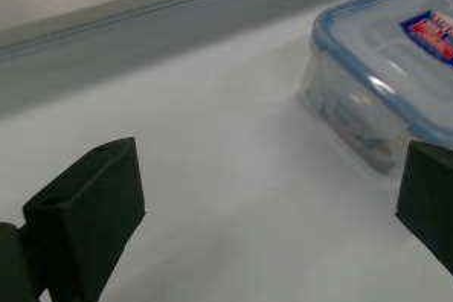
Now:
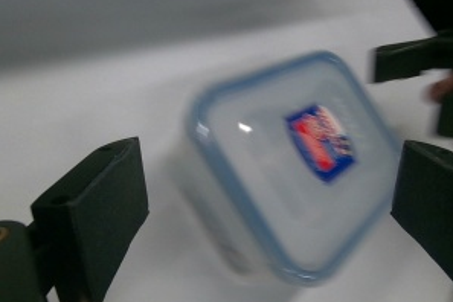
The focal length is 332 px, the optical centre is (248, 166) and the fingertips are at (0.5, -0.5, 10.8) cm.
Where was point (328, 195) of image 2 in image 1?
out of view
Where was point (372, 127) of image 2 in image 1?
out of view
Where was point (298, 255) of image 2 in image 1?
[441, 123]
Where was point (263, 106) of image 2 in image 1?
[377, 18]
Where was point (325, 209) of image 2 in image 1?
out of view
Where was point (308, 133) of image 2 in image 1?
[426, 33]
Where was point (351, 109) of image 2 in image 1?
out of view
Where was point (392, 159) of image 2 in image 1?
out of view
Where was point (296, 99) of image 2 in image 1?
[409, 10]
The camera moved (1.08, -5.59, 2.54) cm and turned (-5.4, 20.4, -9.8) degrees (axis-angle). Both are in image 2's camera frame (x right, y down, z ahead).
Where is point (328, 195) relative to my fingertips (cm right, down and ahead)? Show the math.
Same point in image 1: out of view, so can't triangulate
Estimated depth ≈ 14.5 cm
Right of the camera = (x - centre x) × depth / focal length = (328 - 248) × 14.5 / 332 = 3.5 cm
Down from the camera = (y - centre y) × depth / focal length = (195 - 166) × 14.5 / 332 = 1.3 cm
Offset = (right, down, depth) - fingertips = (3.5, 1.3, 14.5) - (0.5, -0.5, 10.8) = (3.0, 1.8, 3.7) cm
Between the fingers? no
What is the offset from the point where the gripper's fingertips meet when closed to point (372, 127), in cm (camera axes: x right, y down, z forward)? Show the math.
Same point in image 1: out of view, so can't triangulate
Estimated depth ≈ 18.7 cm
Right of the camera = (x - centre x) × depth / focal length = (372 - 248) × 18.7 / 332 = 7.0 cm
Down from the camera = (y - centre y) × depth / focal length = (127 - 166) × 18.7 / 332 = -2.2 cm
Offset = (right, down, depth) - fingertips = (7.0, -2.2, 18.7) - (0.5, -0.5, 10.8) = (6.5, -1.7, 7.9) cm
Between the fingers? no
